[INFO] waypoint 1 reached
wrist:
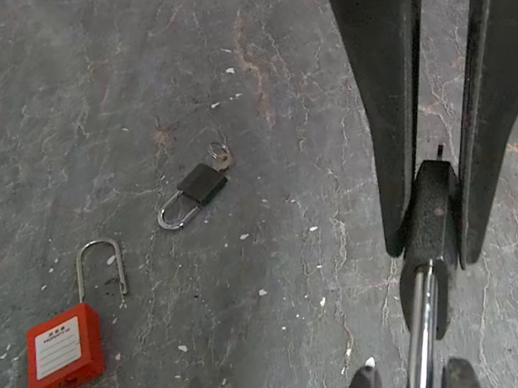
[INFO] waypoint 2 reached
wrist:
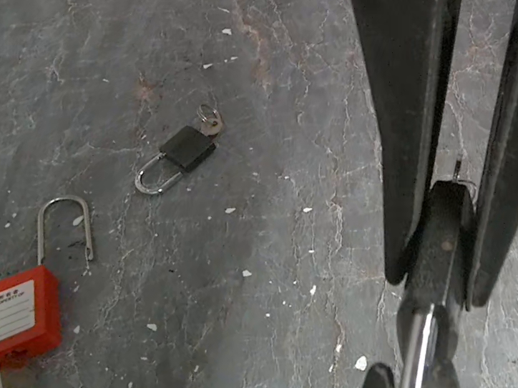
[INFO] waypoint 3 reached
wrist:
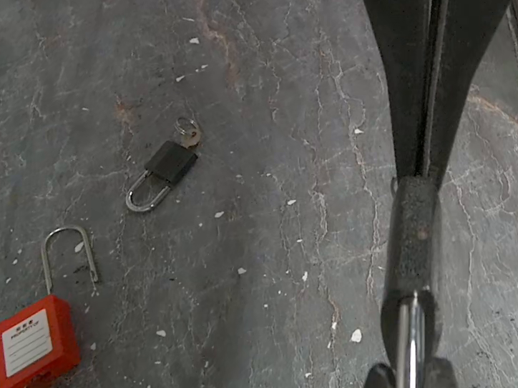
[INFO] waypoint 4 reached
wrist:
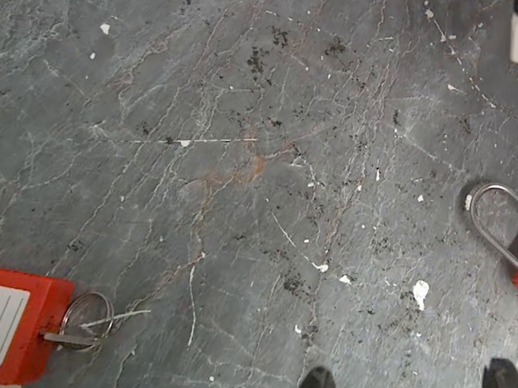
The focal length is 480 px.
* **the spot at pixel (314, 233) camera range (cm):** 25.2
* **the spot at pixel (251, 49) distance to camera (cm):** 28.0
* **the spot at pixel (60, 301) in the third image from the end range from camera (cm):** 37.7
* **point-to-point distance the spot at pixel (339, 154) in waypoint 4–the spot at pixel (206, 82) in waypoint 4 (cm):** 8.1
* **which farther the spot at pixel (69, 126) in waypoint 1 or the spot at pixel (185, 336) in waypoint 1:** spot at pixel (69, 126) in waypoint 1
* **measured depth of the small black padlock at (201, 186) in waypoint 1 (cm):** 45.4
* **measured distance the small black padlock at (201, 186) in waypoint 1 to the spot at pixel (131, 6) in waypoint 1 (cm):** 31.5
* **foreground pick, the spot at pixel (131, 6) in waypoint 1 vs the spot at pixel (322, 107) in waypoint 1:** spot at pixel (322, 107) in waypoint 1
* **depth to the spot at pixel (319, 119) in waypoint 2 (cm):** 41.8
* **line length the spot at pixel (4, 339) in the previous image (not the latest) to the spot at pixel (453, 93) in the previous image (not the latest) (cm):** 36.8
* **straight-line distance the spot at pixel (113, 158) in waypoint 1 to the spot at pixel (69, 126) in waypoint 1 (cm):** 7.2
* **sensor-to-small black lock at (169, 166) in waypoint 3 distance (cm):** 43.6
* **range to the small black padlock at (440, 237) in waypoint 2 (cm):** 9.7
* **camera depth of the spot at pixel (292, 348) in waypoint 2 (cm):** 32.4
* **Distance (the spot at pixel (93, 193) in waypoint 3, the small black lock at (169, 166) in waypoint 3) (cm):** 6.7
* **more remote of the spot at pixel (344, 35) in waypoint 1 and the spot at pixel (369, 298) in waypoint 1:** spot at pixel (369, 298) in waypoint 1
